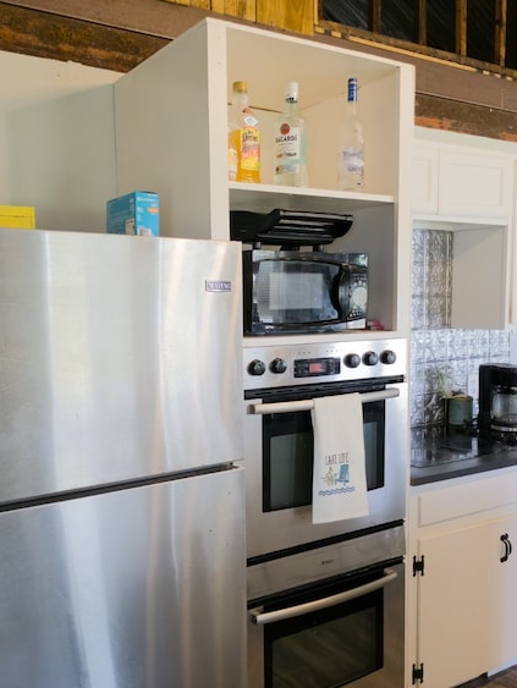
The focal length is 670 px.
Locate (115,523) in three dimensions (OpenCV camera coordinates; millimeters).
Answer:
(-309, 388, 1432)

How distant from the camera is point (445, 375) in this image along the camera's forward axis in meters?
3.19

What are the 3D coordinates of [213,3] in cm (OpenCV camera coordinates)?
(-15, -114, 231)

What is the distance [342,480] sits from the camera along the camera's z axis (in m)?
1.96

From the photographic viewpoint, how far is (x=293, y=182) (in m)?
2.04

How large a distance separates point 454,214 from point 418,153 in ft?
0.97

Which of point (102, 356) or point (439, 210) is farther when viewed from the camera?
point (439, 210)

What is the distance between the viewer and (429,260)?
10.2ft

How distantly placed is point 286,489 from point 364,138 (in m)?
1.17

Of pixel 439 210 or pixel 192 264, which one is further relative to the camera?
pixel 439 210

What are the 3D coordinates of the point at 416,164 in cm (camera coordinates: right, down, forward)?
(59, -67, 257)

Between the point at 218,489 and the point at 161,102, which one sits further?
the point at 161,102

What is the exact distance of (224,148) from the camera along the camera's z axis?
5.72 feet

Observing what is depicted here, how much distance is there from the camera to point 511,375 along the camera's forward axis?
9.52 feet

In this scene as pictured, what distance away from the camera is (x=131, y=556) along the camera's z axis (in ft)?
4.78

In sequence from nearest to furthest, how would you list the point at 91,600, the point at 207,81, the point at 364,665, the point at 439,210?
the point at 91,600
the point at 207,81
the point at 364,665
the point at 439,210

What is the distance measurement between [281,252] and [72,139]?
0.76 metres

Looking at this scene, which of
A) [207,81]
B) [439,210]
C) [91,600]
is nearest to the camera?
[91,600]

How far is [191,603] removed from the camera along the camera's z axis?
5.13 feet

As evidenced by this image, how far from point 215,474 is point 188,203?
0.73m

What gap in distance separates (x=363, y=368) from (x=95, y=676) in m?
1.13

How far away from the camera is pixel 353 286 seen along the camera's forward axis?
6.71ft

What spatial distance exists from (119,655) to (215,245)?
950 mm
